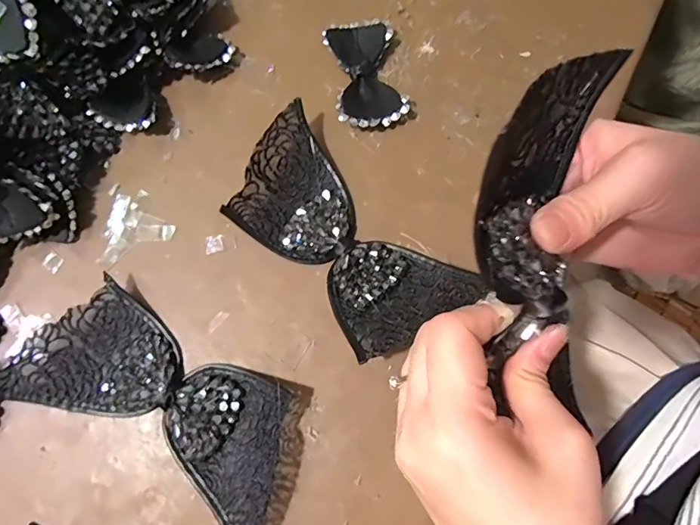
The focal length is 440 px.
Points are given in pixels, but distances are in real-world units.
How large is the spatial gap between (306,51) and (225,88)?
75 millimetres

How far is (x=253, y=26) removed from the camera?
0.382 meters

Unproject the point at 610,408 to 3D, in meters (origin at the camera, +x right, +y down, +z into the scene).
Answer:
(0.209, 0.117, 0.356)

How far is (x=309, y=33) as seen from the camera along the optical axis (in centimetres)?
37.6

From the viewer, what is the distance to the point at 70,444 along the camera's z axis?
0.992 feet

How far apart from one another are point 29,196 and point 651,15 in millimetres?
506

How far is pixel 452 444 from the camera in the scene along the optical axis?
0.161 m

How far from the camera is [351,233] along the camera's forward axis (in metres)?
0.326

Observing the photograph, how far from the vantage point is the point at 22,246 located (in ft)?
1.108

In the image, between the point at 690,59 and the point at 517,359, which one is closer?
the point at 517,359

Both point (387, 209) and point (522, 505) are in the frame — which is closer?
point (522, 505)

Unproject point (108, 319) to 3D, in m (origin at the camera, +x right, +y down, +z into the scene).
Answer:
(-0.171, 0.040, 0.314)

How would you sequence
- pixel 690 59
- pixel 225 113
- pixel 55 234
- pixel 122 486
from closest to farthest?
pixel 122 486, pixel 55 234, pixel 225 113, pixel 690 59

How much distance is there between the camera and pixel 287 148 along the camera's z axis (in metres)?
0.332

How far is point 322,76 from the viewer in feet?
1.199

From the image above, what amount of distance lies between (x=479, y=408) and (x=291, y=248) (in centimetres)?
19.4

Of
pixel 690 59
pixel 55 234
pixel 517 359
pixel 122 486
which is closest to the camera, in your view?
pixel 517 359

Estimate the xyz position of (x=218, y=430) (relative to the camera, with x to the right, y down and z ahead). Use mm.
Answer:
(-88, 112, 296)

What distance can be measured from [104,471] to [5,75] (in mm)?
277

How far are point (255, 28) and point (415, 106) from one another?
6.15 inches

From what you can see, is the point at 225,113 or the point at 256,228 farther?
the point at 225,113

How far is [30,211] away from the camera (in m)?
0.310

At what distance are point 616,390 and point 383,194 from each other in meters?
0.249
